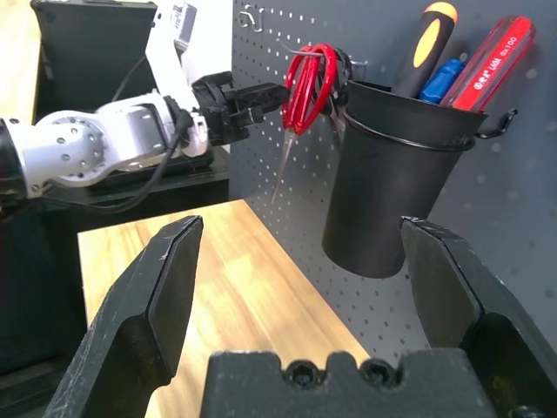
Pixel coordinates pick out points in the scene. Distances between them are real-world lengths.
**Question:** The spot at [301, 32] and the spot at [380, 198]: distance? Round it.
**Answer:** 0.28 m

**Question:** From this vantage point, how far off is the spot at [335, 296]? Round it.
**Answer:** Around 0.44 m.

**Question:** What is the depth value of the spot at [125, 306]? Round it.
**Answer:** I'd estimate 0.08 m.

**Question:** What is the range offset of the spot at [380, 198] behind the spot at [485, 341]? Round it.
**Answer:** The spot at [380, 198] is 0.12 m farther back.

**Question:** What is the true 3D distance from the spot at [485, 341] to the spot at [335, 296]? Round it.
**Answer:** Just about 0.37 m.

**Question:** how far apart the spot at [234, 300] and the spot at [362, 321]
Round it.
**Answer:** They're about 0.17 m apart.

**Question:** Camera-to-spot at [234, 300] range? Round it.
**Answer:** The spot at [234, 300] sits about 0.46 m away.

